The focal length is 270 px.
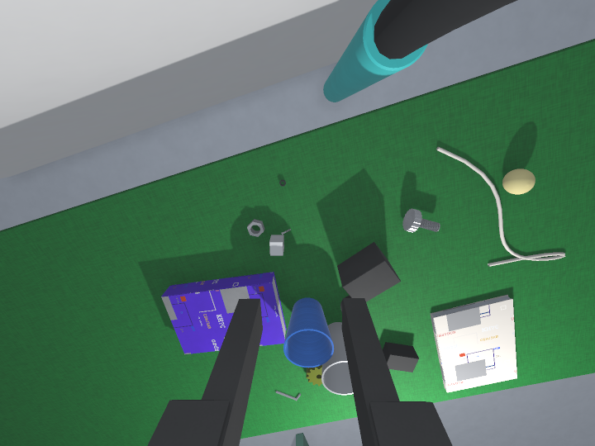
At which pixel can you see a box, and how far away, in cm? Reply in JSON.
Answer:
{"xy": [367, 273], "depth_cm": 42.6}

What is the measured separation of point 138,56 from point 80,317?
1.694 ft

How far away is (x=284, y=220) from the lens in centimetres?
47.0

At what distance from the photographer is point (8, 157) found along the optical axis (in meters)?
0.763

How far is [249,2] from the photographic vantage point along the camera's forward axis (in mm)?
336

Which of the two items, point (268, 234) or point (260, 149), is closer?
point (260, 149)

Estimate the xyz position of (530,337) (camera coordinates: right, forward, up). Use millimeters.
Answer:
(484, 554, -237)

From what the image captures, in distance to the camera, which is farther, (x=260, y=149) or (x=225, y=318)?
(x=225, y=318)

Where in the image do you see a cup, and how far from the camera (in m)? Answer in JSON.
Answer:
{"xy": [308, 342], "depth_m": 0.502}

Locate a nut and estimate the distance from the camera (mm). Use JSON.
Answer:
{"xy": [255, 232], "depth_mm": 470}

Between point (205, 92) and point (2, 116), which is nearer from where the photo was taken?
point (2, 116)

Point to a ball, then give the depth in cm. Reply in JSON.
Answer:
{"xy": [518, 181], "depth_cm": 40.3}

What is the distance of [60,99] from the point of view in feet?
1.485

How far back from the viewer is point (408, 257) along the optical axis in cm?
49.2

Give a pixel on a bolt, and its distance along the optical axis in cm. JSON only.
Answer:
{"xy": [416, 221], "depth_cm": 42.6}

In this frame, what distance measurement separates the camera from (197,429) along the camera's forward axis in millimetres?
92

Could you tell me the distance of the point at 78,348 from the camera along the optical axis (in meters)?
0.585

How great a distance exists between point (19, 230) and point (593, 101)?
96.5cm

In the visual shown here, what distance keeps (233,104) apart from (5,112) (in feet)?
2.294

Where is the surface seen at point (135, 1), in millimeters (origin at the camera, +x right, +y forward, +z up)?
(-158, 261, 216)

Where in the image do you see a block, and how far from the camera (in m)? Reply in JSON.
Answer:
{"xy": [277, 245], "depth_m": 0.453}

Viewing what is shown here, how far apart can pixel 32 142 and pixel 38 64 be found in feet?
1.698

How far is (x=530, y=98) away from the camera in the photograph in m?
0.395
